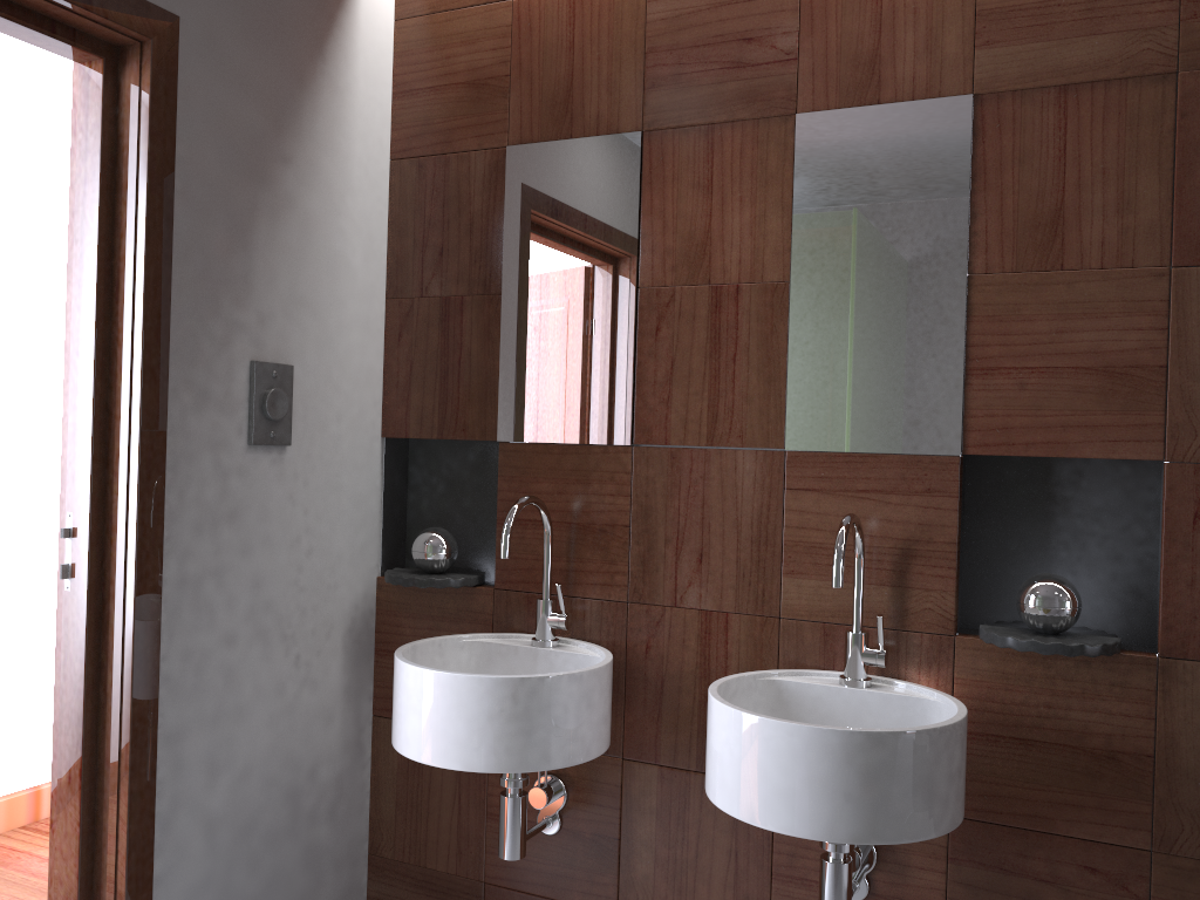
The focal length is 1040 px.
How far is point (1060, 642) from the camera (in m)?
1.756
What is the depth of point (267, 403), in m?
2.036
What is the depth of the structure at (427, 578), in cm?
231.1
